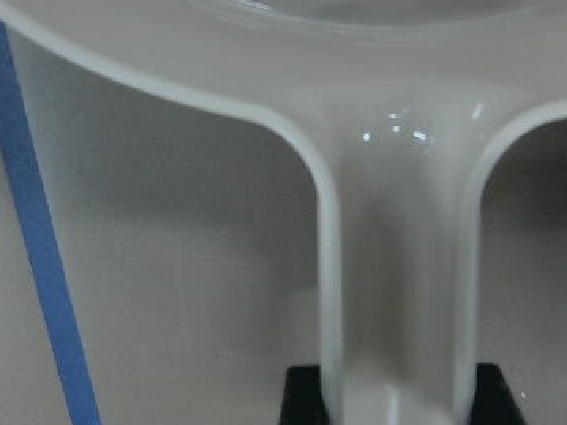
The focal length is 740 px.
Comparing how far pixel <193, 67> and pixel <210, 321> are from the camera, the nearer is pixel <193, 67>.
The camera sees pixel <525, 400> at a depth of 225 mm.
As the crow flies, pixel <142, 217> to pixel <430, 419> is 106 mm.
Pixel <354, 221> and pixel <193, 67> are 46 mm apart.
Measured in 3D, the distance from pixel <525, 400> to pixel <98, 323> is 134 mm.
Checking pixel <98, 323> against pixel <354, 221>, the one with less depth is pixel <354, 221>.
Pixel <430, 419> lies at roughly 148 mm from the camera.
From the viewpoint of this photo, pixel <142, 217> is 216 mm away.
